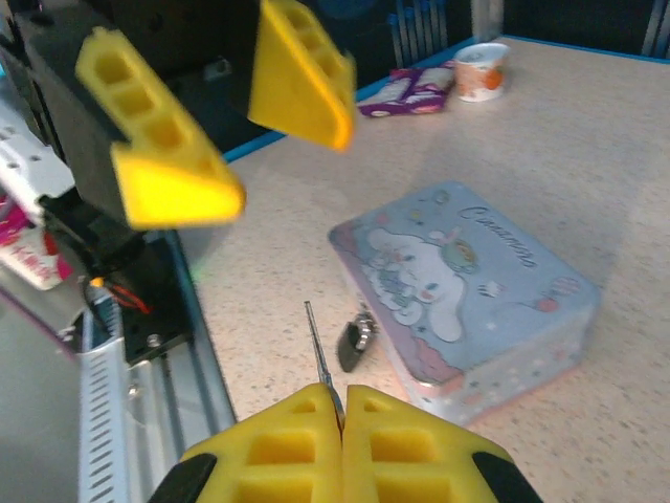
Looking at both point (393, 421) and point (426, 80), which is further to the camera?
point (426, 80)

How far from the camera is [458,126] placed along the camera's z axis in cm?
59.0

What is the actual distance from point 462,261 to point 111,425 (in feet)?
1.089

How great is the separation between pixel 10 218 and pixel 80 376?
0.220 metres

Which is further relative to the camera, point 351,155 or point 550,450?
point 351,155

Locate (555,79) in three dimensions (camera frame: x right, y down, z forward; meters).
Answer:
(0.333, -0.269, 0.618)

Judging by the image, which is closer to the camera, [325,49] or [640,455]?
[325,49]

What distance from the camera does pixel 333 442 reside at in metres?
0.067

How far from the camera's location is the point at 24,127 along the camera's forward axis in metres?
0.359

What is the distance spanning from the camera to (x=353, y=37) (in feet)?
2.471

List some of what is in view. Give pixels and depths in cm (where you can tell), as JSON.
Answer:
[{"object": "pastel cartoon tin", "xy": [471, 284], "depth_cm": 27.7}, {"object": "small dark padlock", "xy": [358, 340], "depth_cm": 32.5}, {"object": "thin silvery key", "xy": [319, 353]}]

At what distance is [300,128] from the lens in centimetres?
17.5

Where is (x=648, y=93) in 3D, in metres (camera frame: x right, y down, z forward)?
(0.404, -0.210, 0.525)

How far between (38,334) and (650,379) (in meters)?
0.607

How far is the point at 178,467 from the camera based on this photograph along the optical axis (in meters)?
0.061

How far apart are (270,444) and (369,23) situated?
2.709ft

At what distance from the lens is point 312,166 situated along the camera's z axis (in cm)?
61.2

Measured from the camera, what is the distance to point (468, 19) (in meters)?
0.836
